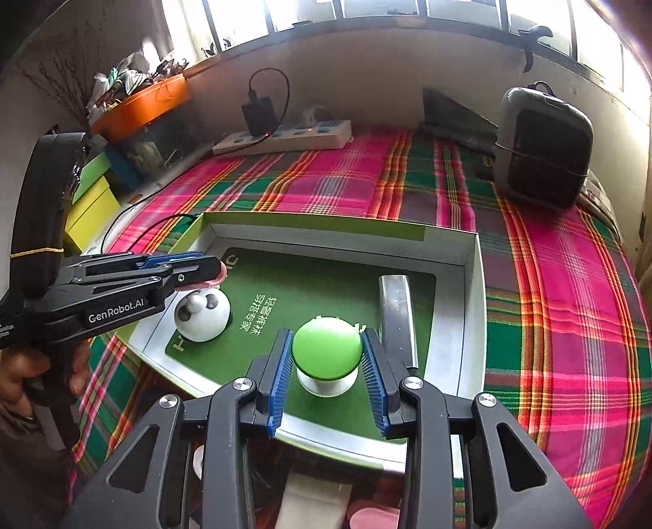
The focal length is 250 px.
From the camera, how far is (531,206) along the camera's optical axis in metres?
0.21

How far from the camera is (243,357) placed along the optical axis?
0.516ft

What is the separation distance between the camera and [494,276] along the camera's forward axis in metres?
0.17

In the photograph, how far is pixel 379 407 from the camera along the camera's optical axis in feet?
0.23

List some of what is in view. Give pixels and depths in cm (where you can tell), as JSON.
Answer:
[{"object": "metal nail clipper", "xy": [400, 315], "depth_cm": 14.7}, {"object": "white panda-faced ball", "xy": [202, 315], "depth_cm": 16.3}, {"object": "green-capped white knob", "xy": [327, 349], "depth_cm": 10.6}, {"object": "grey heater", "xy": [544, 148]}]

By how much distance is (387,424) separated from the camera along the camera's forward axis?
0.06m

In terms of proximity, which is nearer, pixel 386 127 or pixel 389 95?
pixel 389 95

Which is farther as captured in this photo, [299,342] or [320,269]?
[320,269]

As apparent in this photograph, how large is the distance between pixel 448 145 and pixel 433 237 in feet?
0.88

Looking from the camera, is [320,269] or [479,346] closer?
[479,346]

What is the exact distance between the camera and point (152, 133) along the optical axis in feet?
1.28

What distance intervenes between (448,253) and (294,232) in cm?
12.3

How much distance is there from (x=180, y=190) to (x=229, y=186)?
0.12 m

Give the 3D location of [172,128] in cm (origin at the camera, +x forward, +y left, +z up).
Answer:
(43.5, 35.9, 34.1)

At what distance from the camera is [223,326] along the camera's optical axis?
170 mm

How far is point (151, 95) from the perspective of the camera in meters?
0.32

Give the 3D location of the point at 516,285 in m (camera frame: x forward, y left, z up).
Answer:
(0.157, -0.152, -0.010)

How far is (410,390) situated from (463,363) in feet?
0.27
